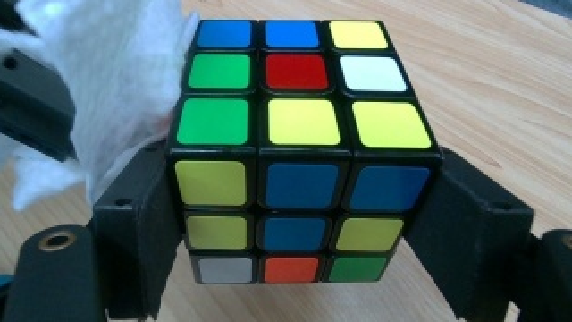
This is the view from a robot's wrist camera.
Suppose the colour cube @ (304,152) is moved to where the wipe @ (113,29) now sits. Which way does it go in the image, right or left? Left.
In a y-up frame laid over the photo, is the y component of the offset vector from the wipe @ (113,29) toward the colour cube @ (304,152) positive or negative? Negative.
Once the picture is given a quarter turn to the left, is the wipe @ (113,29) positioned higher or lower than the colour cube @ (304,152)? Lower.
